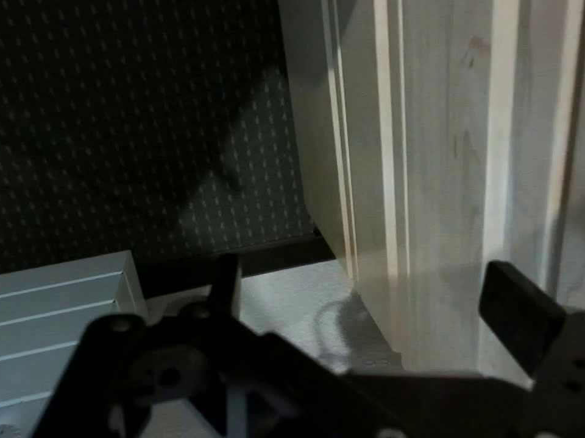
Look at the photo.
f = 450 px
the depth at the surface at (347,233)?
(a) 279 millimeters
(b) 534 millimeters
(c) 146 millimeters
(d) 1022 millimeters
b
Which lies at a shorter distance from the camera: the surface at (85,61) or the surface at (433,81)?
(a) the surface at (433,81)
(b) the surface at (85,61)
a
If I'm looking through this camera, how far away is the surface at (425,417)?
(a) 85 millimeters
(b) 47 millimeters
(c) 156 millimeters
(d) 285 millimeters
a
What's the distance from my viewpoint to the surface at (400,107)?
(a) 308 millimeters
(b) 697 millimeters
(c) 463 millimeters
a
